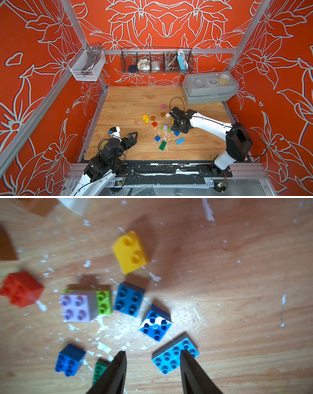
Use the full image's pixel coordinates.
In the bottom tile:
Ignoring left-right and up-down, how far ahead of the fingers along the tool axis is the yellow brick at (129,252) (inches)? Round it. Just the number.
2
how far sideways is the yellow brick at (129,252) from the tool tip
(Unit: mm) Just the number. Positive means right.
-24
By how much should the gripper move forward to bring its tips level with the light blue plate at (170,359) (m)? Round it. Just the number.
0.04
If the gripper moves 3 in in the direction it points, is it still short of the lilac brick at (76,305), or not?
no
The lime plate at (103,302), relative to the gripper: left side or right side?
left
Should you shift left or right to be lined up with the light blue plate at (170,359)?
right
